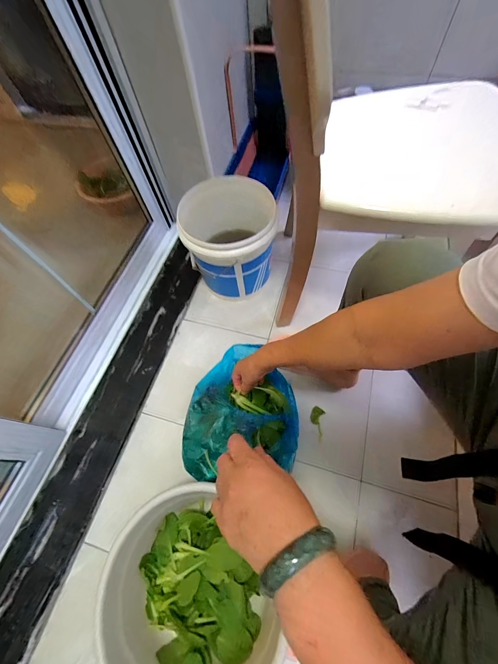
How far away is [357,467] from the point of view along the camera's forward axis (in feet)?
2.133

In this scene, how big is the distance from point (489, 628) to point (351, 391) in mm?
462

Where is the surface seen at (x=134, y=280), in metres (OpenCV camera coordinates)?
(-0.351, -0.158, 0.852)

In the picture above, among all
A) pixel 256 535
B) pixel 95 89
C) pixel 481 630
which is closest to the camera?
pixel 256 535

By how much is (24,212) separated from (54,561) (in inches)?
38.96

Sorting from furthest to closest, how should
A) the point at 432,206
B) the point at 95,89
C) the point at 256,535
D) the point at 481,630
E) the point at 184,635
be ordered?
the point at 432,206 → the point at 95,89 → the point at 184,635 → the point at 481,630 → the point at 256,535

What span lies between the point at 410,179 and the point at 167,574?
1.163 metres

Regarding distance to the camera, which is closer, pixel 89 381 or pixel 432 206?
pixel 89 381

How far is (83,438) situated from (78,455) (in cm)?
3.9

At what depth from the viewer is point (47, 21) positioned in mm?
503

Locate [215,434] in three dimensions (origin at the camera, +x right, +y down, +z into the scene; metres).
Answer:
(-0.070, 0.215, 0.583)

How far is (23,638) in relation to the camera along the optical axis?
54.3 cm

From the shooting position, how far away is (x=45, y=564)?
59.3cm

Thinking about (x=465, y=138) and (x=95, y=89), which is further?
(x=465, y=138)

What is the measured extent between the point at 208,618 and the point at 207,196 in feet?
3.188

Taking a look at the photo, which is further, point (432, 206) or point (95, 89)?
point (432, 206)

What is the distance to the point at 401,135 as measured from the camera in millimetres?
682

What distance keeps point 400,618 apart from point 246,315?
2.224 feet

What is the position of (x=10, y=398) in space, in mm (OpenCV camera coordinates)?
(-671, 186, 783)

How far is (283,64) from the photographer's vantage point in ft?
1.128

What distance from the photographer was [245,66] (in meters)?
0.820

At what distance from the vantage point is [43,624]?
1.810 ft

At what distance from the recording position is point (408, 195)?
877 millimetres
